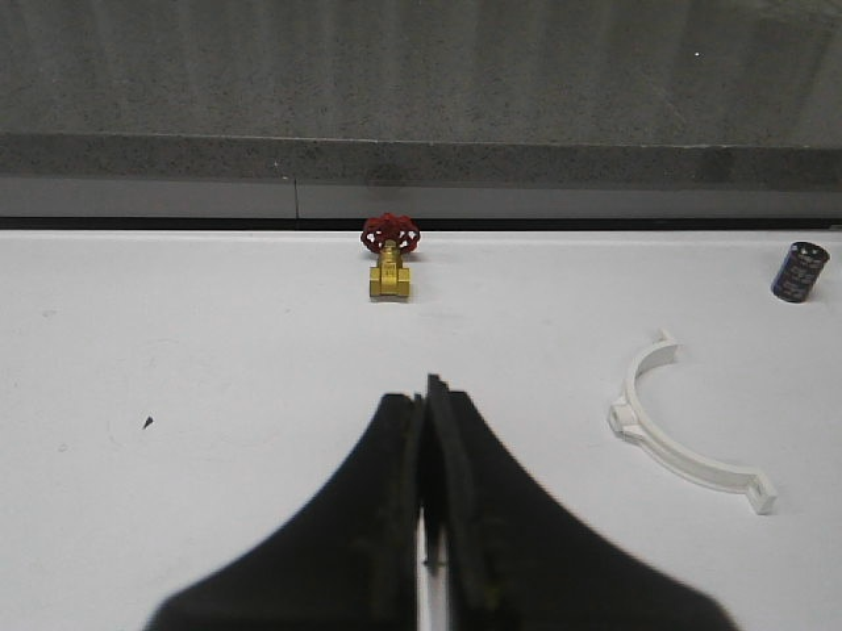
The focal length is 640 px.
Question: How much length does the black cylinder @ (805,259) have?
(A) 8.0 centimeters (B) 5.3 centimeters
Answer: (B) 5.3 centimeters

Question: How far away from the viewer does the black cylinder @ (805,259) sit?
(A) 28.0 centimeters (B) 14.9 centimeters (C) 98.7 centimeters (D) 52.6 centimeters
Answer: (D) 52.6 centimeters

